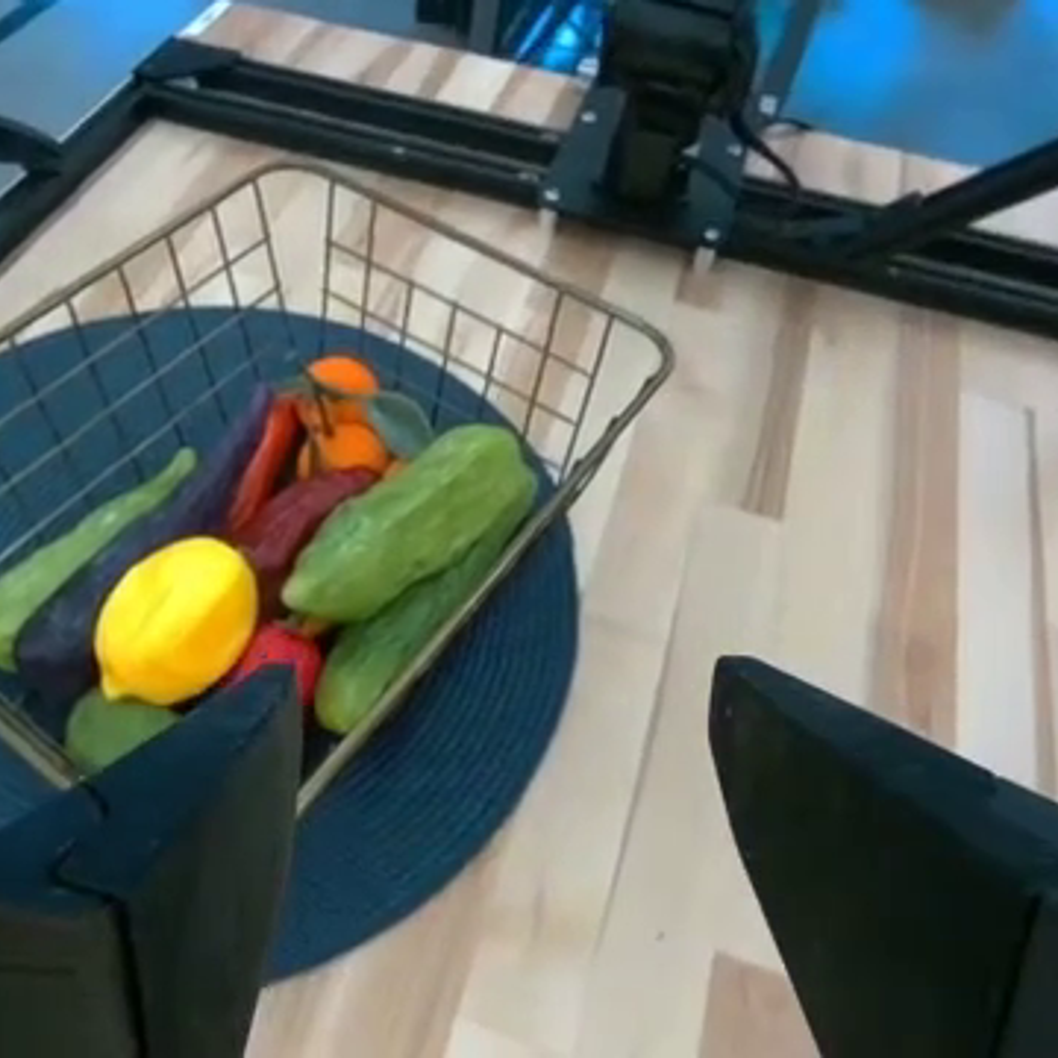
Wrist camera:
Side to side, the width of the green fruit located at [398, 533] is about 4.3 centimeters.
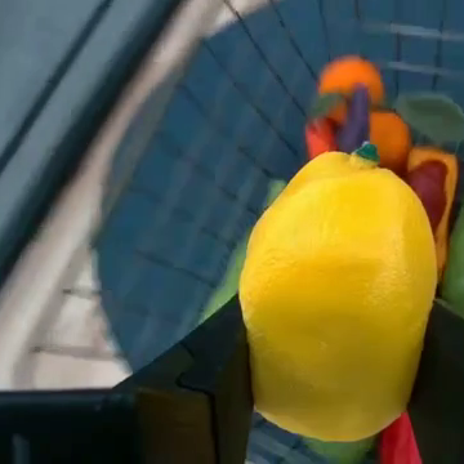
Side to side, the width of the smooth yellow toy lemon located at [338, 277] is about 3.7 centimeters.
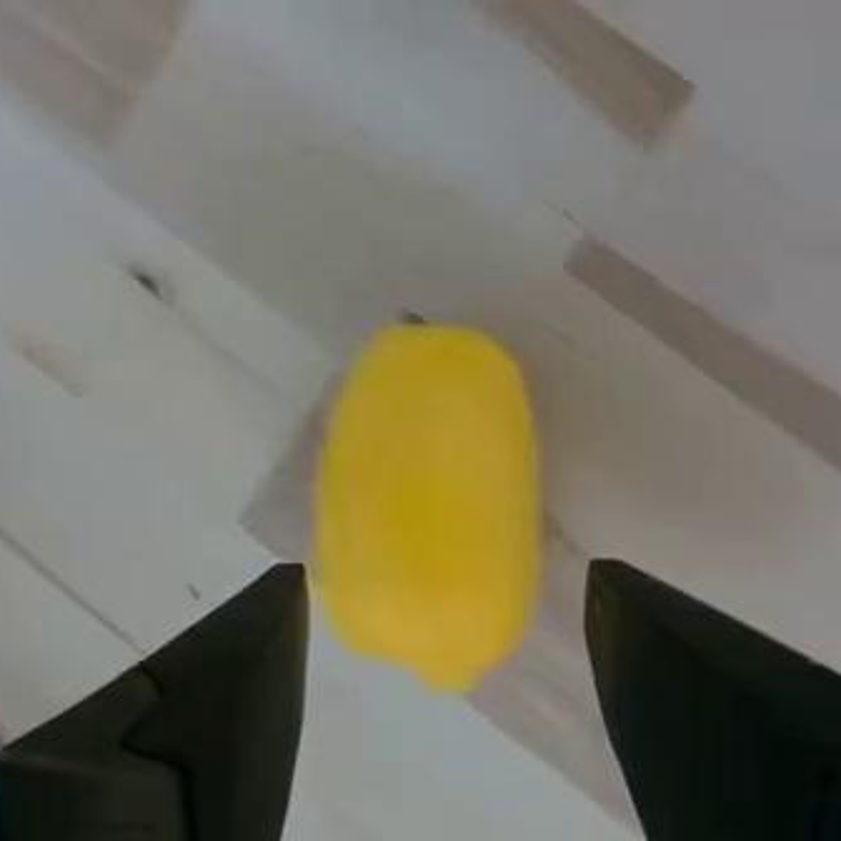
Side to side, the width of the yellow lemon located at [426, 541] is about 4.3 centimeters.
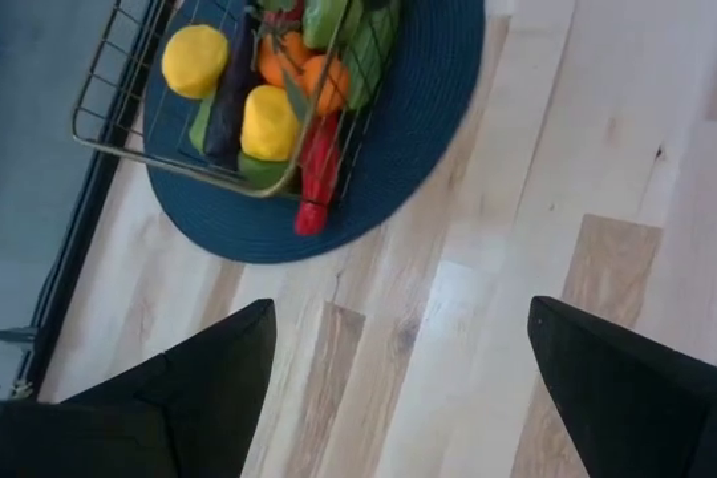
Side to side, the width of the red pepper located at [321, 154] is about 2.7 centimeters.
